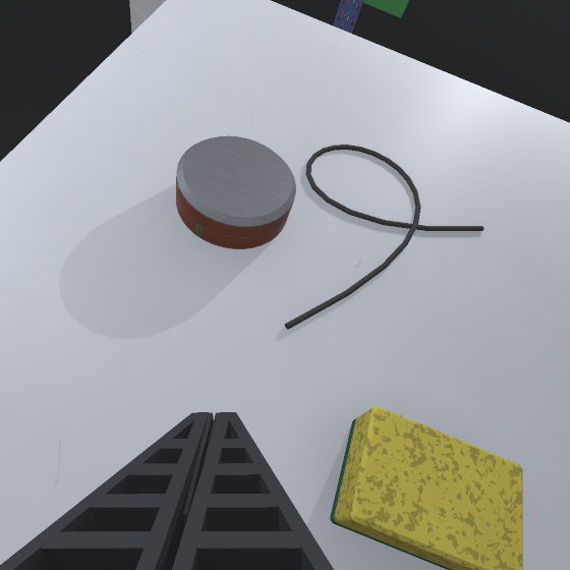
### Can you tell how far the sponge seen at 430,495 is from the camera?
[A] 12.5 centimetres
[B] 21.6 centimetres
[B] 21.6 centimetres

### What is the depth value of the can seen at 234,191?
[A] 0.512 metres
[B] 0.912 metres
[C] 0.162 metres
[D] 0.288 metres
[D] 0.288 metres

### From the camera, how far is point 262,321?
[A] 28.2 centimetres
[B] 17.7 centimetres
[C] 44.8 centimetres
[A] 28.2 centimetres

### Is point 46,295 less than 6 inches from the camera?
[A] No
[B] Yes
[A] No

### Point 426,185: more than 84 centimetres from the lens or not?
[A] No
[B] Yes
[A] No

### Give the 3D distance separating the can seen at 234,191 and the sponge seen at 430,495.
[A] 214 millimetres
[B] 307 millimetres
[A] 214 millimetres

